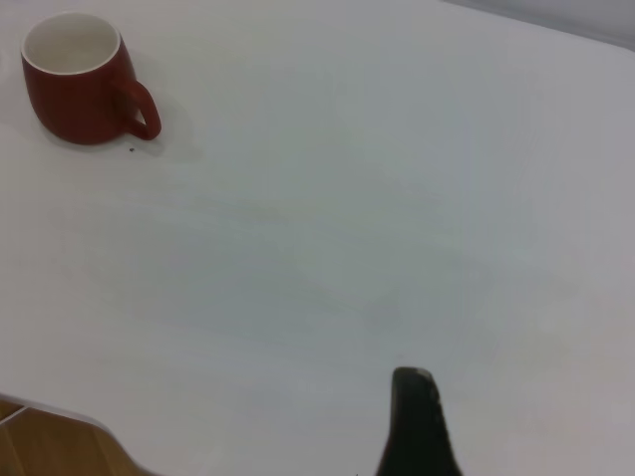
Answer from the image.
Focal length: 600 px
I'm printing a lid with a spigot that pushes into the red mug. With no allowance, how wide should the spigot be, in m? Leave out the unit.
0.078

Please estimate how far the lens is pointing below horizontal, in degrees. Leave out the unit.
58

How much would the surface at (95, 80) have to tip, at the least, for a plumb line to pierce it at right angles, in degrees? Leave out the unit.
78

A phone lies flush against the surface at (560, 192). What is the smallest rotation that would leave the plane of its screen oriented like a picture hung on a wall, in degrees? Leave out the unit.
90

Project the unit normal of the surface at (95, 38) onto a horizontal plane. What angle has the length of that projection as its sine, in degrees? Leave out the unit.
58

